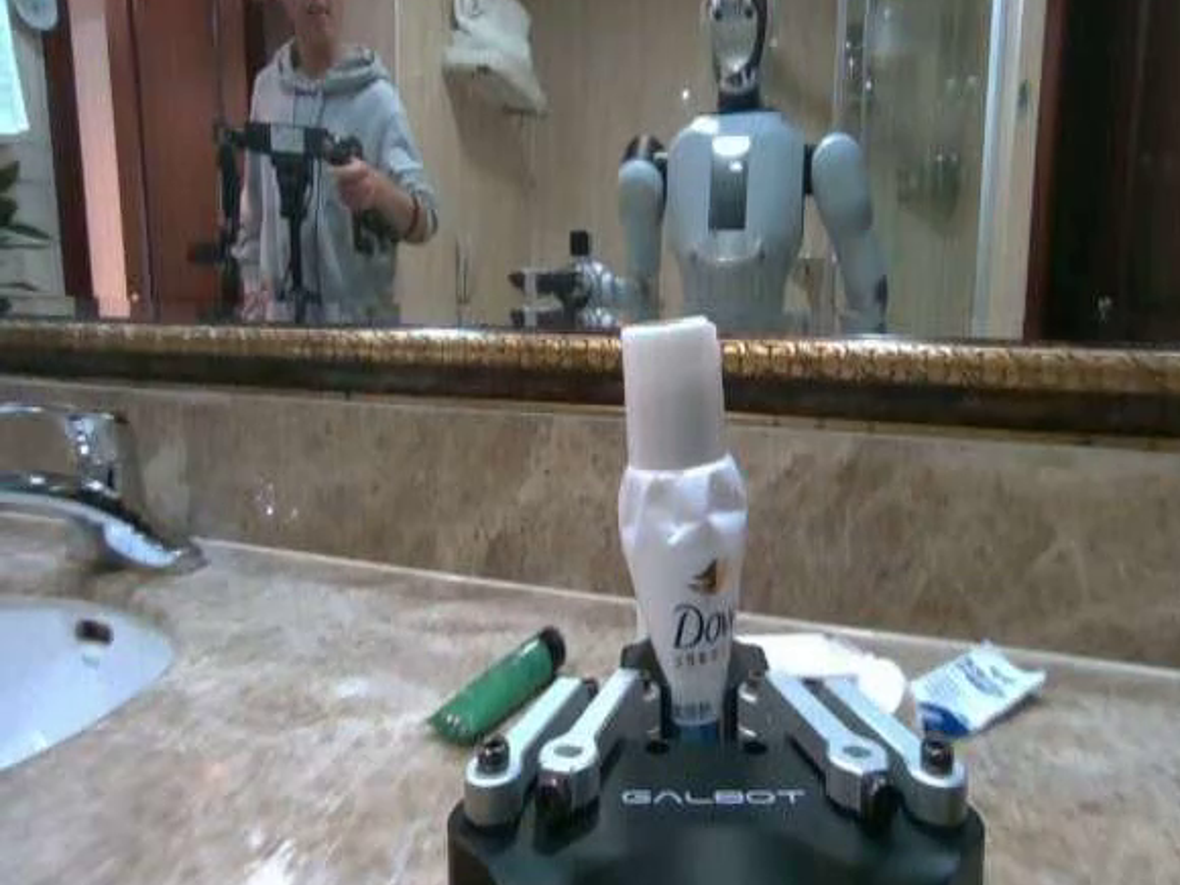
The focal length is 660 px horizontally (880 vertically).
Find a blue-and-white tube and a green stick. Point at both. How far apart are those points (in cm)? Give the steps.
Blue-and-white tube: pixel (975, 688), depth: about 44.2 cm
Green stick: pixel (499, 688), depth: about 43.3 cm
Offset in the image plane: about 31.8 cm
Depth offset = 44.2 - 43.3 = 0.9 cm
Total distance = sqrt(offset in the image plane^2 + depth offset^2) = sqrt(31.8^2 + 0.9^2) = 31.8 cm
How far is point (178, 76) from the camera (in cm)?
181.4
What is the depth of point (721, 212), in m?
1.220
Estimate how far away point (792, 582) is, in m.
0.546
